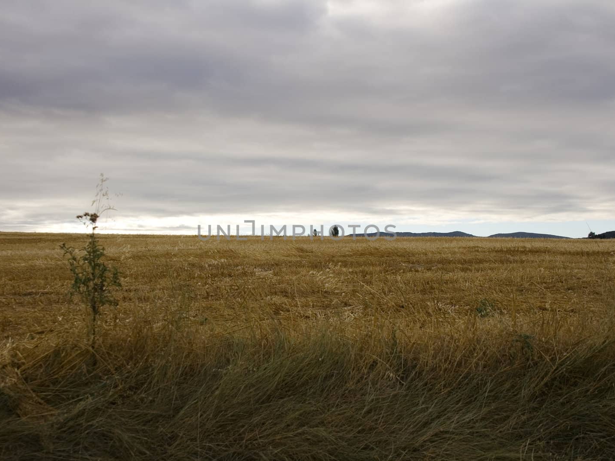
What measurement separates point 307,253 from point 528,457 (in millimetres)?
20467

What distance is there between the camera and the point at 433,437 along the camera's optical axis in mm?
3110

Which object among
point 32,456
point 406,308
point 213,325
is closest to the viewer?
point 32,456

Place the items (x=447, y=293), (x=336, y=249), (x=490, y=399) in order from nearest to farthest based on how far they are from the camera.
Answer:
(x=490, y=399) < (x=447, y=293) < (x=336, y=249)

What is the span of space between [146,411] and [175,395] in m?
0.22

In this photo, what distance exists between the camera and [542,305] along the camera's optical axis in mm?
9404

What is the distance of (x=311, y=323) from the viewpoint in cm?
479

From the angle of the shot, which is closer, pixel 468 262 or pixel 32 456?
pixel 32 456

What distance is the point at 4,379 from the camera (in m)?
3.18

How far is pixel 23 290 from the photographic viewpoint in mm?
11470

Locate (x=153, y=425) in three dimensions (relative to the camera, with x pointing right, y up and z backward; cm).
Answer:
(-102, -128, -304)

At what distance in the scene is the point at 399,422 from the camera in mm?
3220

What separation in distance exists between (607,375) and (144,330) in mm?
3733

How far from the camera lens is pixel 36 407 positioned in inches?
119

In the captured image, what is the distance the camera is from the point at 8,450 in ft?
8.99

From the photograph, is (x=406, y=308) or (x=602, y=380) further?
(x=406, y=308)

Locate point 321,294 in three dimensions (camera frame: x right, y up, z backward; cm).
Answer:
(33, -153, -1121)

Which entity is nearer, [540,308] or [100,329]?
[100,329]

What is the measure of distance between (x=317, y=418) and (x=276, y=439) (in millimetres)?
329

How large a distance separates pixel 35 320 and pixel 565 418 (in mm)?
7406

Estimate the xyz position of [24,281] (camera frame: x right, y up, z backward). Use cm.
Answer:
(-804, -144, -1305)

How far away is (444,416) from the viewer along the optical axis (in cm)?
325

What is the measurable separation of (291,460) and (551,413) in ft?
6.37
